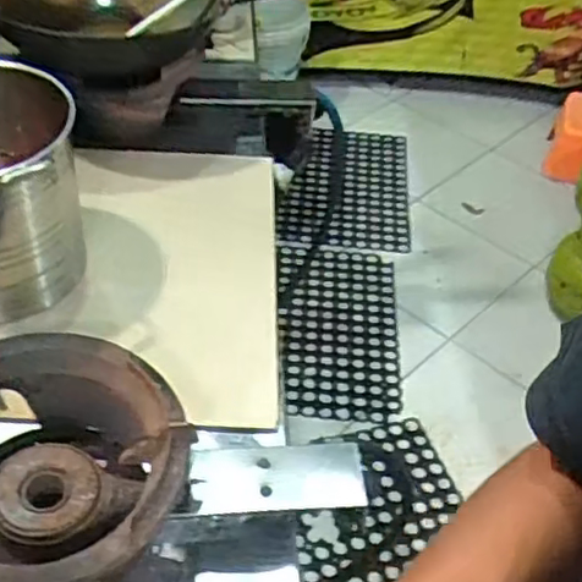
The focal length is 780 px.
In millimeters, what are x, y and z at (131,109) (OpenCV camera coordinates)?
(-282, -318, 1396)

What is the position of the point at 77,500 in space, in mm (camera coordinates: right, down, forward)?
(-233, 229, 830)

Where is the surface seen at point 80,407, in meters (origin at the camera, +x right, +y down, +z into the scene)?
(-0.253, 0.140, 0.920)

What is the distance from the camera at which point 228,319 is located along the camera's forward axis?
142.0 cm

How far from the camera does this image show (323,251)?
229.5 cm

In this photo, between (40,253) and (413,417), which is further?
(413,417)

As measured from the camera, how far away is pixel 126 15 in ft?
4.886

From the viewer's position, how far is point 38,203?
3.468 ft

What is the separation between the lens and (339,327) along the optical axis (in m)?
2.104

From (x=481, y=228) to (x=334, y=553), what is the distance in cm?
128.4

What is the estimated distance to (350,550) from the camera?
1.569m

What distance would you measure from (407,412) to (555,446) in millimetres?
1542

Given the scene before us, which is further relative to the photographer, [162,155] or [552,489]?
[162,155]

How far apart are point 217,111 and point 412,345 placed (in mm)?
871

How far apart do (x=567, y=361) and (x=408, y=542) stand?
1318 millimetres

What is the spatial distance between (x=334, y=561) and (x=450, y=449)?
0.429 metres

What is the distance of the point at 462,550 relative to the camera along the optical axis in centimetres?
37.8

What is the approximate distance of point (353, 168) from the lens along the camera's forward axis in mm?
2442

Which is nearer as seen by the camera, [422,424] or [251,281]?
[251,281]

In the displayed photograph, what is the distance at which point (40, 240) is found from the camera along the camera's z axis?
1.074 m

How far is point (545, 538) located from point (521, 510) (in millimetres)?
17

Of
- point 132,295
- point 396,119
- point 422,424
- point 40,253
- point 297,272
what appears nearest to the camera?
point 40,253

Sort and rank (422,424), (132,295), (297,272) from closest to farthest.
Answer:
(132,295) → (422,424) → (297,272)
